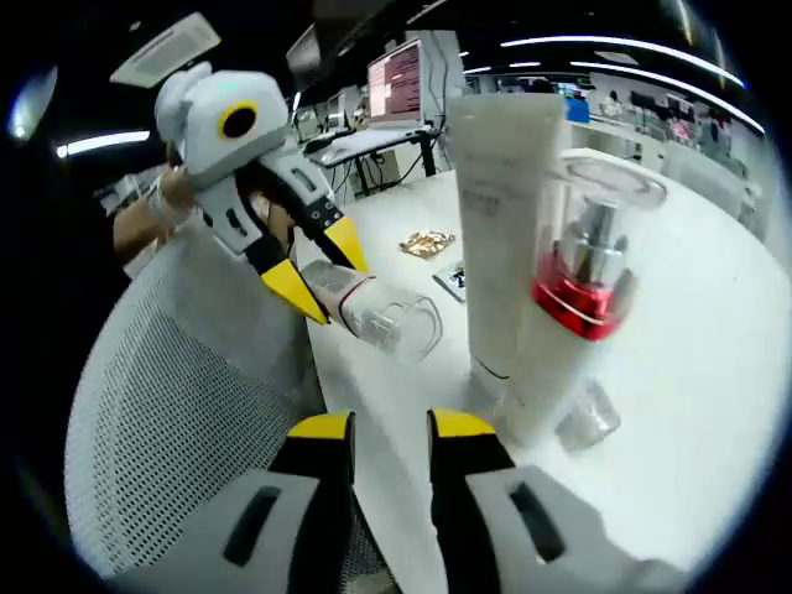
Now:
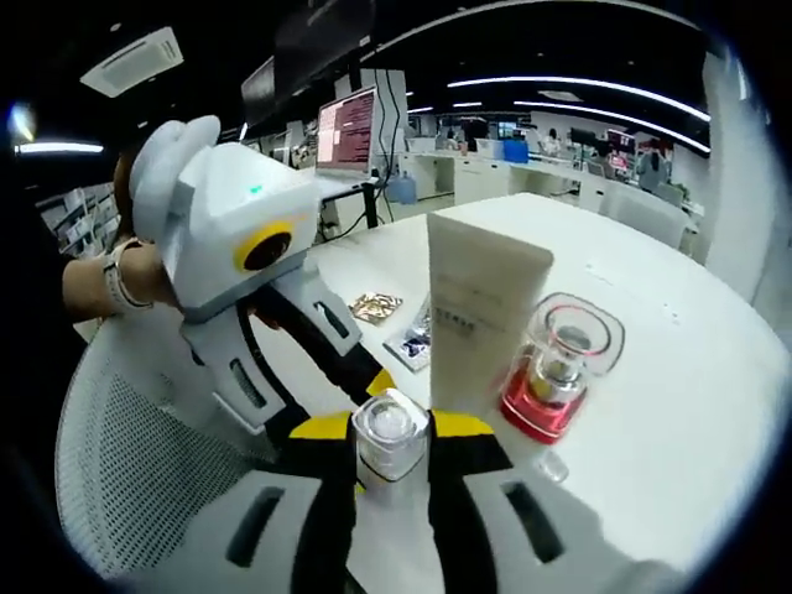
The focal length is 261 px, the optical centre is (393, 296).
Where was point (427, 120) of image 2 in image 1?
[486, 81]
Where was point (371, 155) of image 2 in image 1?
[423, 104]
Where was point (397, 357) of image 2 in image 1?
[445, 287]
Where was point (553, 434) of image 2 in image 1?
[595, 328]
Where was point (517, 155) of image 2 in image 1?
[578, 114]
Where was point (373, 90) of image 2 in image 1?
[417, 42]
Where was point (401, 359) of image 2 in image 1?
[449, 289]
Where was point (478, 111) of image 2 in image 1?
[536, 72]
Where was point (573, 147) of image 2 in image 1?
[634, 111]
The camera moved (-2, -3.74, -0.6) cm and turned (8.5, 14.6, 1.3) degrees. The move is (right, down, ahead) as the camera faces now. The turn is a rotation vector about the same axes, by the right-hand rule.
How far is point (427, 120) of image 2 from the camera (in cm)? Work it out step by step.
Match in image 1: (486, 81)
Lens distortion: too large to triangulate
Estimated depth ~ 465.8 cm
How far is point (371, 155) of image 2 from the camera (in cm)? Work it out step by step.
Match in image 1: (423, 104)
Lens distortion: too large to triangulate
Estimated depth ~ 52.9 cm
